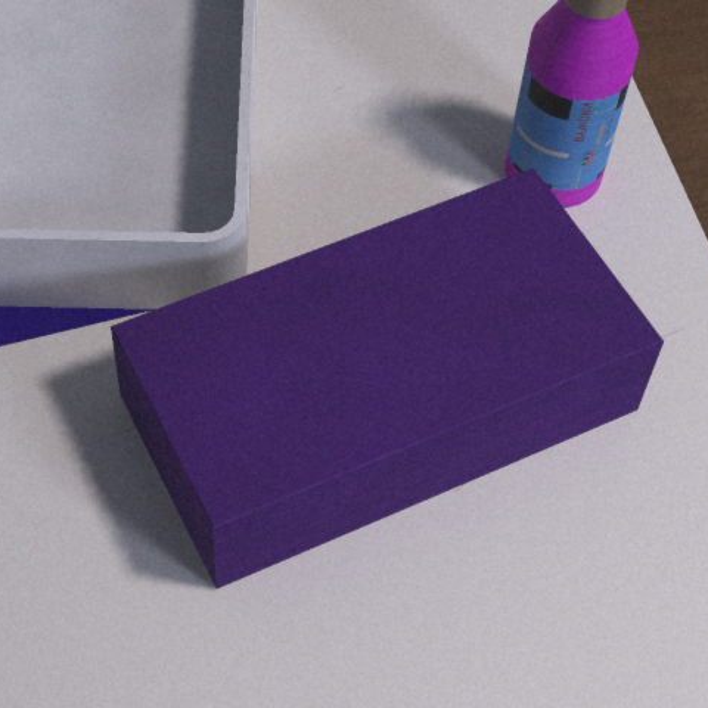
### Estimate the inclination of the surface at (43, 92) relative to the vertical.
90 degrees

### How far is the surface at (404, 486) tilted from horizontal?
90 degrees

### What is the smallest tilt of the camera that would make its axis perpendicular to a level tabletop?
34 degrees

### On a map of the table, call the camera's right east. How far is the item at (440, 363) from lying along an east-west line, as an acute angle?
27 degrees

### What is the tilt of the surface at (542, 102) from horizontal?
90 degrees

